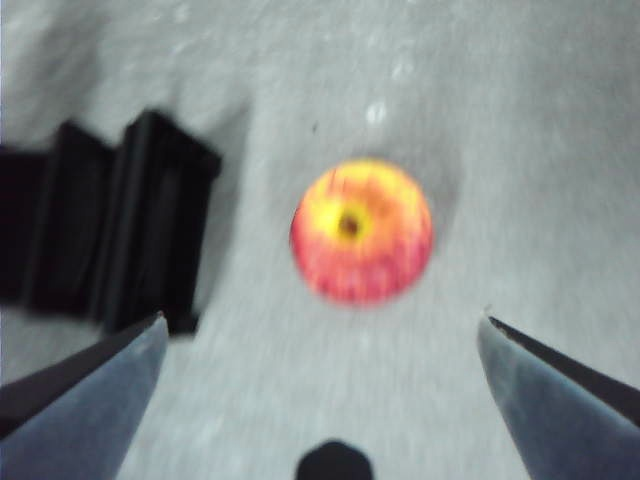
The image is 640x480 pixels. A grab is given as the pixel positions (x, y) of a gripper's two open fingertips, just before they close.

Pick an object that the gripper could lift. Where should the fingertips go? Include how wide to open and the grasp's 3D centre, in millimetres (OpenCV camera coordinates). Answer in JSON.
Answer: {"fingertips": [[303, 294], [424, 178]], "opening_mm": 90, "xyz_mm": [19, -1, 242]}

